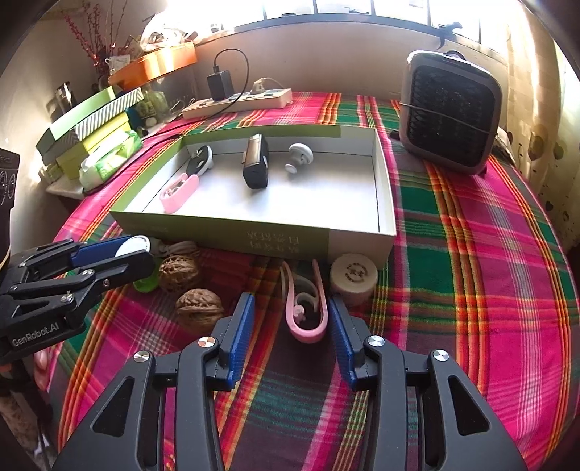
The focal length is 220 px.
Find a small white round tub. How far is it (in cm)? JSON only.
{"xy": [353, 277], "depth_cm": 11.7}
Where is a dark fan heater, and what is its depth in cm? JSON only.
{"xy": [451, 112], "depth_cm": 15.1}
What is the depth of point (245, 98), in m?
0.374
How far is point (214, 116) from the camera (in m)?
0.396
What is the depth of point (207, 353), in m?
0.071
